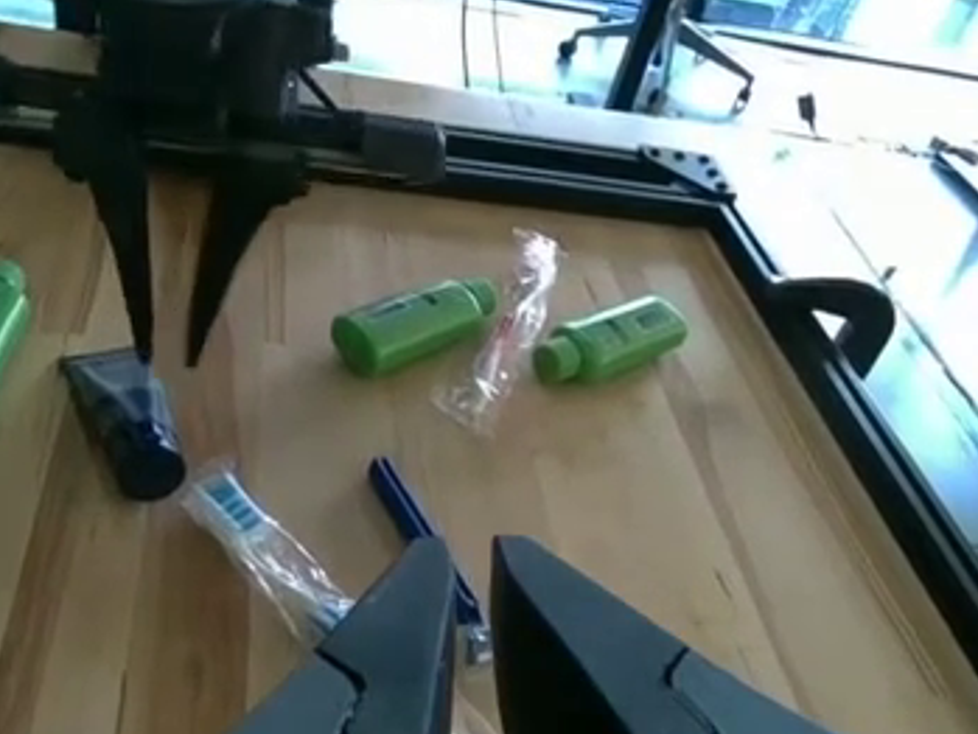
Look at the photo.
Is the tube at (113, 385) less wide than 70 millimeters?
Yes
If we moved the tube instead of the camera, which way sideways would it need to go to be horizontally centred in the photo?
right
